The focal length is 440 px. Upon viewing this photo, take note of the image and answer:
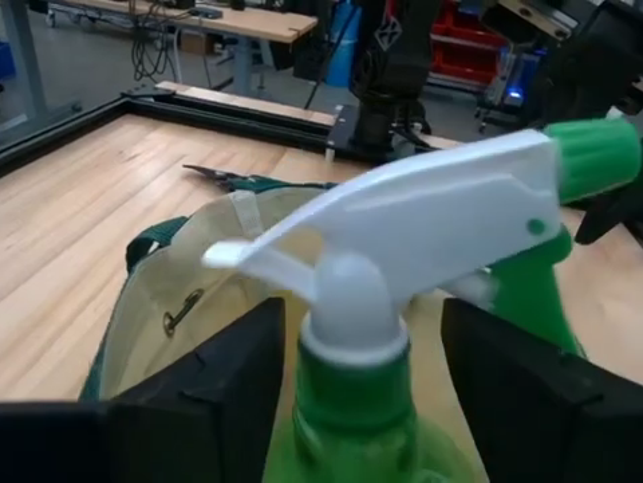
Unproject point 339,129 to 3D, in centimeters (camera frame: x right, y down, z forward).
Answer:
(2.7, -16.4, 63.8)

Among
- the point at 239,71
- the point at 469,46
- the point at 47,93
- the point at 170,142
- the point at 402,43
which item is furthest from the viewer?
the point at 469,46

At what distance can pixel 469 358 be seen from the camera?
0.089 meters

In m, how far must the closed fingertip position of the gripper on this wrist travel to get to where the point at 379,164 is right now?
0.517

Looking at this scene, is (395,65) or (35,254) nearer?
(35,254)

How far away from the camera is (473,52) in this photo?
4281 mm

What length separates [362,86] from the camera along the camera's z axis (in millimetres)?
567

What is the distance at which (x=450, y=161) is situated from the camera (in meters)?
0.089

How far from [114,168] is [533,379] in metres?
0.519

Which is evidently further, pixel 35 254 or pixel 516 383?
pixel 35 254

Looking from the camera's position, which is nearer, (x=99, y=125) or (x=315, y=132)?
(x=99, y=125)

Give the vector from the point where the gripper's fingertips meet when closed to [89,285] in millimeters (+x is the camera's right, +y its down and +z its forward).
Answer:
(-192, 14, 227)

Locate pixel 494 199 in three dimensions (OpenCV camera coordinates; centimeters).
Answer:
(3.6, -0.9, 8.9)

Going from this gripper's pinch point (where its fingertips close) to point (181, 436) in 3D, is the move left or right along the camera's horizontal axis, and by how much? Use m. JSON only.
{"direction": "left", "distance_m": 0.028}

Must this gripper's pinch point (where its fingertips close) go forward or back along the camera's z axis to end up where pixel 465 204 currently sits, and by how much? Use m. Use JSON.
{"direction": "back", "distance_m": 0.020}

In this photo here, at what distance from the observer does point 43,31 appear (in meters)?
4.098

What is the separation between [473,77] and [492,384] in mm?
4798

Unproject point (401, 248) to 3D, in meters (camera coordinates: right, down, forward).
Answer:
(0.017, 0.002, 0.092)

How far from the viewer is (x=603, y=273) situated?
0.471m

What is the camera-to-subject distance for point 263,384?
0.276ft

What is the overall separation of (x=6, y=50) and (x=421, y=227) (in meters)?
3.776

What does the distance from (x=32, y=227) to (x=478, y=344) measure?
16.39 inches

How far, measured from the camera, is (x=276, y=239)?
0.099 meters

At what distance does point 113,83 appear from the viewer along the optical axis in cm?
324.2

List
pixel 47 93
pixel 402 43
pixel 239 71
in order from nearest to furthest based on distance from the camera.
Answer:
pixel 402 43, pixel 239 71, pixel 47 93

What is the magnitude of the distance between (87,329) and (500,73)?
4359 millimetres

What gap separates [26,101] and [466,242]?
3.119 meters
